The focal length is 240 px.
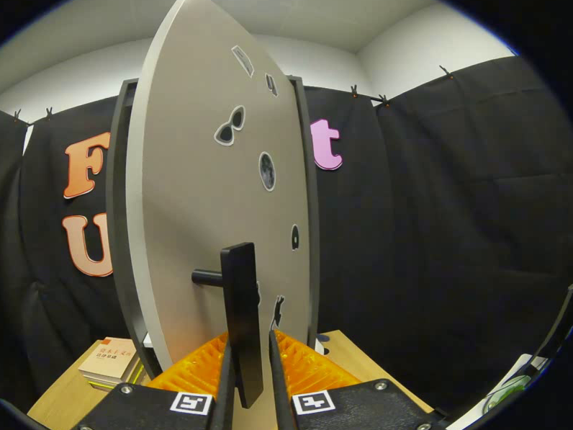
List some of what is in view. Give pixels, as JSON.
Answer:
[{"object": "wooden table", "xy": [62, 402]}, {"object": "black bar handle", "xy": [242, 305]}]

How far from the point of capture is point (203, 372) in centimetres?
8.4

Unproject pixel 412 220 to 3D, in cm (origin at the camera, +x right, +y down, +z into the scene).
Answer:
(62.6, 1.5, 105.5)

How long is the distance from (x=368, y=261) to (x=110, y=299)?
1.167 m

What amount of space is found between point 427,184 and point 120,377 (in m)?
1.410

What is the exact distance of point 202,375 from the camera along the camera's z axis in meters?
0.081

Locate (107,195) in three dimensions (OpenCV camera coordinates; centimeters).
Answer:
(-29.2, -4.5, 30.9)

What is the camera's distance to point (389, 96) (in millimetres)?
1125

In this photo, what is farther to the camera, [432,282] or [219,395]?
[432,282]

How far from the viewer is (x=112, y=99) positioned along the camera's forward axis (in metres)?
0.711

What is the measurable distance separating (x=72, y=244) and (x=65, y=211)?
6.36 inches

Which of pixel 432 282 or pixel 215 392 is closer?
pixel 215 392

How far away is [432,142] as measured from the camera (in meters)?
0.897

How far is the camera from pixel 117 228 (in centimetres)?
33.1

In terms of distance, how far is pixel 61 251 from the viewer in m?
0.622

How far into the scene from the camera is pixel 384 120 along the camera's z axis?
1.153m

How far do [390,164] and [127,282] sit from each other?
127.0cm

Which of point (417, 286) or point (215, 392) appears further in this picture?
point (417, 286)
